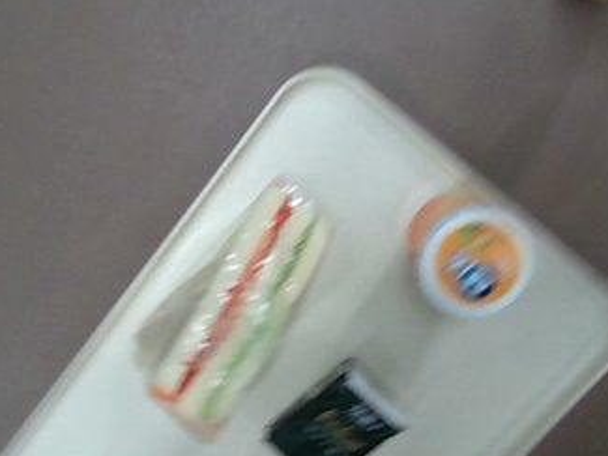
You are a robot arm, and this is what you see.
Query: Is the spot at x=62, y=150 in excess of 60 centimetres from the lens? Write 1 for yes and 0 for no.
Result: 0
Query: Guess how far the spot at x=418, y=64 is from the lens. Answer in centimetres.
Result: 42.8 centimetres from the camera.
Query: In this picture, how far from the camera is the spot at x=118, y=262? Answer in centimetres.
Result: Estimated at 45.3 centimetres.
